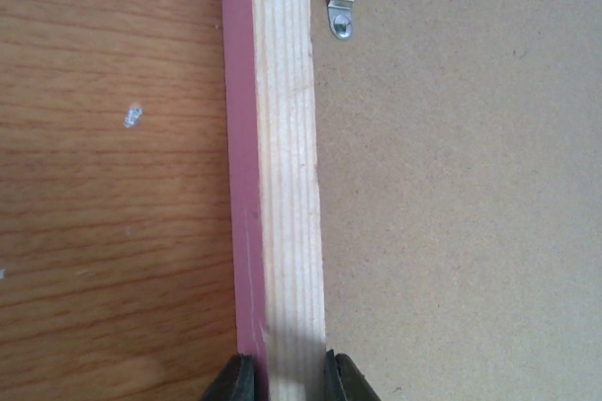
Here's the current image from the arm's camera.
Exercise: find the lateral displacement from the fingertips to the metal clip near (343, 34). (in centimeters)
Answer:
Right 1.6 cm.
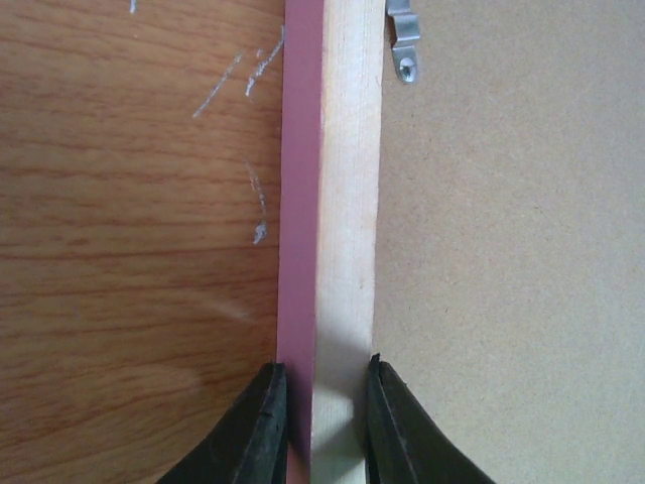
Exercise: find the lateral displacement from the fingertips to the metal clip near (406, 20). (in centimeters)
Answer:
Right 2.1 cm.
